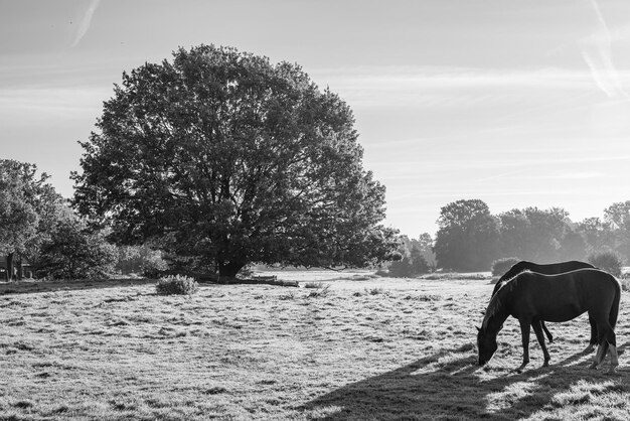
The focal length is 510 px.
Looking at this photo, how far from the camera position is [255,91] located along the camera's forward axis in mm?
35281

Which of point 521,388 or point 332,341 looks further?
point 332,341

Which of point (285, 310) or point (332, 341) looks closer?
point (332, 341)

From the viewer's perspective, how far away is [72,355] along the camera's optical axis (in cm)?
1470

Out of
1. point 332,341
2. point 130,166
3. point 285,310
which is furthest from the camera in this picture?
point 130,166

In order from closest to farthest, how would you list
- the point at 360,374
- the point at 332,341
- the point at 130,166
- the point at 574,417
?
the point at 574,417 < the point at 360,374 < the point at 332,341 < the point at 130,166

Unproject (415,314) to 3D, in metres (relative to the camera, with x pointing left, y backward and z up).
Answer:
(-4.16, -21.39, -4.33)

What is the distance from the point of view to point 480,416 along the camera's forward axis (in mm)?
9125

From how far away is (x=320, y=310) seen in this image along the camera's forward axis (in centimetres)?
2247

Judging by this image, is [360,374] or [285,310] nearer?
[360,374]

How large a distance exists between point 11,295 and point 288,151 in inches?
699

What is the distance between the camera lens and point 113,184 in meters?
33.6

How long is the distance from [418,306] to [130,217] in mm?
20650

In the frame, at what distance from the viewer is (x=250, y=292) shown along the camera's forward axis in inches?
1102

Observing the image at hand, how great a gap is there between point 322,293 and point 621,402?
65.2 feet

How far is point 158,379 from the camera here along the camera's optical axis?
12.1 meters

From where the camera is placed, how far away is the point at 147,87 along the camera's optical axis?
35469 mm

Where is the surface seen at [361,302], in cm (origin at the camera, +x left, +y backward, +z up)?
(-233, -2564, -459)

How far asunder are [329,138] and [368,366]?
2360 centimetres

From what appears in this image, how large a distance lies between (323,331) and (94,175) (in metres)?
22.6

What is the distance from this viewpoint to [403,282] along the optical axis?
50312 mm

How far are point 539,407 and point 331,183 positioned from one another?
2728 centimetres

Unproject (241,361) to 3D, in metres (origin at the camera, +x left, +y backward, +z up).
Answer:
(2.00, -13.93, -4.07)
